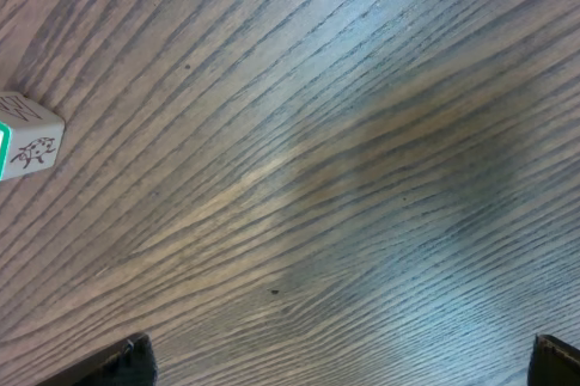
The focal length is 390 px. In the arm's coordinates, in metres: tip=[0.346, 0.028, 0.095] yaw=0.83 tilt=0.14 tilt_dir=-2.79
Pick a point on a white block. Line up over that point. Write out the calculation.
White block: at (12, 130)
Going straight down, the gripper lands at: (367, 210)
Gap right in the picture ~ -0.158 m
Gap up in the picture ~ 0.040 m
Picture right, in the arm's axes = (cos(yaw), sin(yaw)) = (cos(0.83), sin(0.83)) = (0.675, 0.738)
Picture up, in the arm's axes = (-sin(yaw), cos(yaw)) = (-0.738, 0.675)
Move = gap right * picture right + gap up * picture up = -0.158 * (0.675, 0.738) + 0.040 * (-0.738, 0.675) = (-0.136, -0.090) m
New position = tip + move = (0.346, 0.028) + (-0.136, -0.090) = (0.210, -0.062) m
Length of the move = sqrt((-0.136)**2 + (-0.090)**2) = 0.163 m
Already lined up (within 0.02 m)? 0.163 >= 0.02, so no
